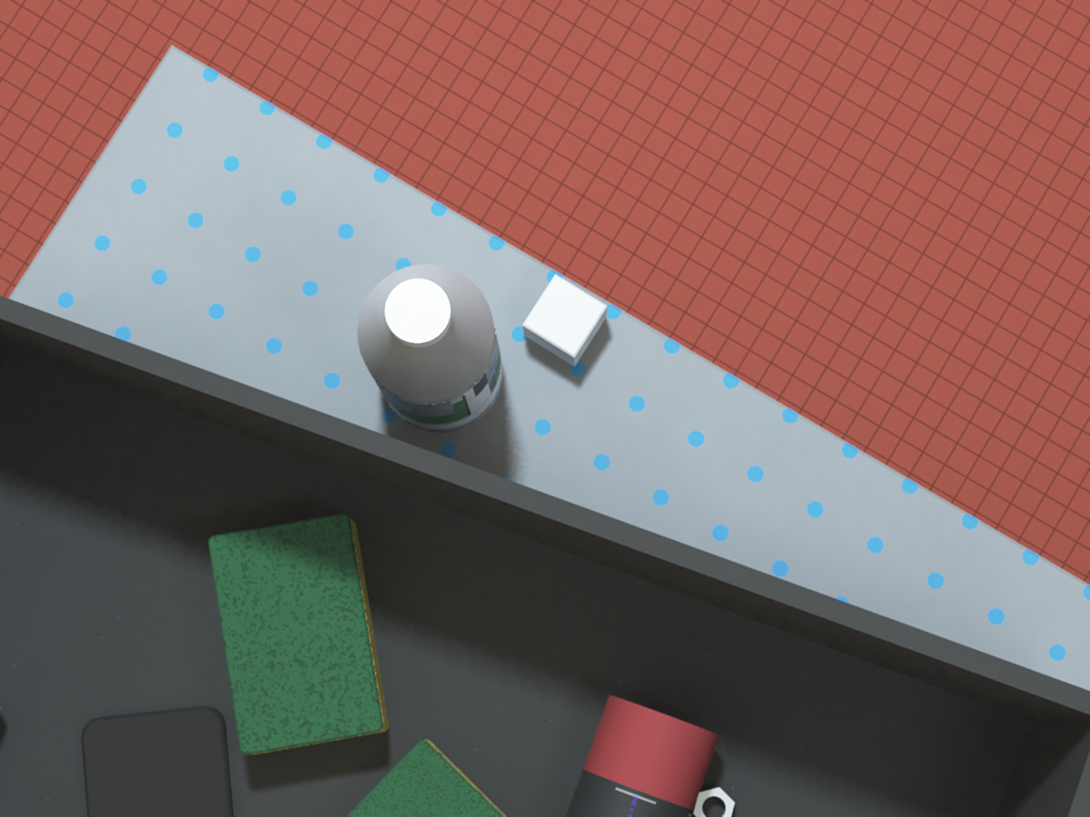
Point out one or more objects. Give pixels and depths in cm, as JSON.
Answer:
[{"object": "nut", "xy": [713, 792], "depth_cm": 118.2}, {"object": "block", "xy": [564, 320], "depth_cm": 119.9}]

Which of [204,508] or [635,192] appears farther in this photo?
[635,192]

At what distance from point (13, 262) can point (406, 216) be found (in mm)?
1044

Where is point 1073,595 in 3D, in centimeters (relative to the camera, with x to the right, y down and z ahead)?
(28.0, 9.9, 120.7)

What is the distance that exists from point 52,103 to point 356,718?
1206 millimetres

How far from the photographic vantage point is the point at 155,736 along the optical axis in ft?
3.912

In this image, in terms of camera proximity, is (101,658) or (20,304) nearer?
(20,304)

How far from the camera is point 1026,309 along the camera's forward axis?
2.167 m

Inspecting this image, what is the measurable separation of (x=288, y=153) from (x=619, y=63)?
1003 mm

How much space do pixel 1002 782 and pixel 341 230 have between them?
1.510 ft

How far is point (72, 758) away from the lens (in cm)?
119.9

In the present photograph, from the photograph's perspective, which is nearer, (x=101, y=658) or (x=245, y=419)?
(x=245, y=419)

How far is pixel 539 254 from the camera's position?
2182 mm

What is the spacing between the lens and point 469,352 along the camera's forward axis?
1088mm

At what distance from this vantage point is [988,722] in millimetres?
1195

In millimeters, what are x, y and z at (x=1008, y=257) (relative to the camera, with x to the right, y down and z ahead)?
(444, -145, 2175)

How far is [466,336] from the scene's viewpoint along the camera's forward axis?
1.083 meters

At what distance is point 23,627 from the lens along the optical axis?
1210mm
